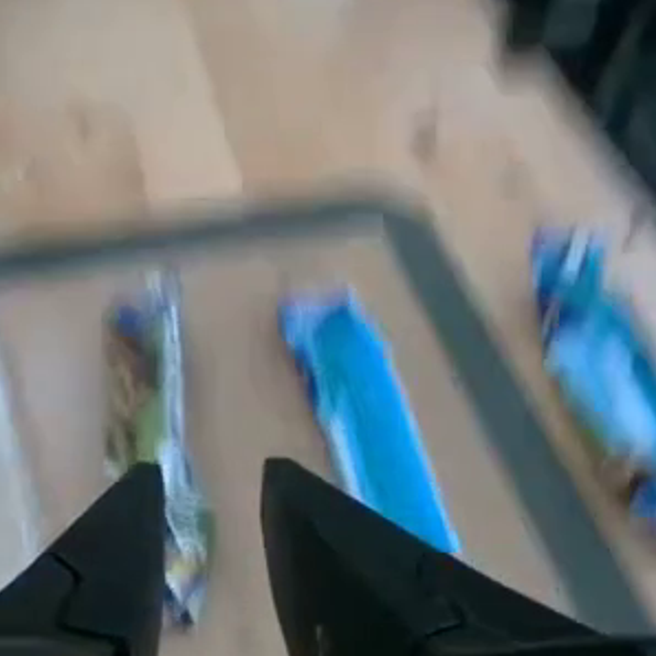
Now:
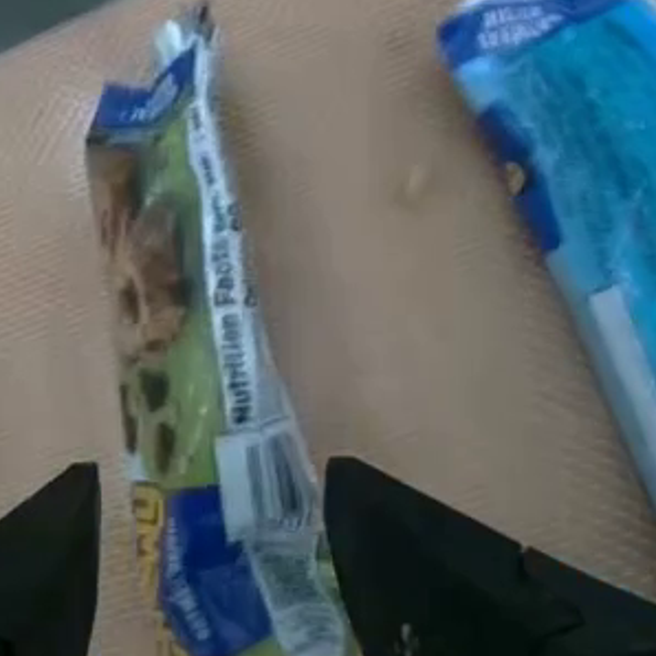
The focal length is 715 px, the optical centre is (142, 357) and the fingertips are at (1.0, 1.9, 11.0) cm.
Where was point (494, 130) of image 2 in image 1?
[298, 355]
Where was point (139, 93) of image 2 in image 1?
[141, 310]
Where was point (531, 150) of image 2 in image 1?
[312, 365]
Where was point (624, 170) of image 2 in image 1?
[345, 376]
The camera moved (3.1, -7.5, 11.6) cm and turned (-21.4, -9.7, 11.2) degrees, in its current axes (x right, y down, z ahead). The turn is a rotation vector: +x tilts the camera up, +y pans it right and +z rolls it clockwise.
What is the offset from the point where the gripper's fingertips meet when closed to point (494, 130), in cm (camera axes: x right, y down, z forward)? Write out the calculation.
Match in image 1: (298, 355)
Lens distortion: small
Corrected for the turn = (298, 355) rotated by (21.4, 9.7, -11.2) degrees = (419, 18)
Disparity in y = 18 - 130 = -112 px
Pixels from centre = 18 - 357 = -339 px
Depth = (focal length × move down - pixels from centre × move ahead) / disparity = (715 × (-7.5) - (-339) × 11.6) / (-112) = (-5362.5 - (-3932.4)) / (-112) = -1430.1 / (-112) = 12.8 cm
Right of the camera = (x - centre x) × depth / focal length = (494 - 142) × 12.8 / 715 = 6.3 cm
Down from the camera = (y - centre y) × depth / focal length = (130 - 357) × 12.8 / 715 = -4.1 cm
From the fingertips = (right, down, depth) - fingertips = (6.3, -4.1, 12.8) - (1.0, 1.9, 11.0) = (5.3, -6.0, 1.8) cm
Between the fingers? no
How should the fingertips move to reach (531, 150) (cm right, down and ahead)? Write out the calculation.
Match in image 1: (312, 365)
Lens distortion: small
Corrected for the turn = (312, 365) rotated by (21.4, 9.7, -11.2) degrees = (437, 26)
Disparity in y = 26 - 150 = -124 px
Pixels from centre = 26 - 357 = -331 px
Depth = (focal length × move down - pixels from centre × move ahead) / disparity = (715 × (-7.5) - (-331) × 11.6) / (-124) = (-5362.5 - (-3839.6)) / (-124) = -1522.9 / (-124) = 12.3 cm
Right of the camera = (x - centre x) × depth / focal length = (531 - 142) × 12.3 / 715 = 6.7 cm
Down from the camera = (y - centre y) × depth / focal length = (150 - 357) × 12.3 / 715 = -3.6 cm
From the fingertips = (right, down, depth) - fingertips = (6.7, -3.6, 12.3) - (1.0, 1.9, 11.0) = (5.7, -5.5, 1.3) cm
Between the fingers? no
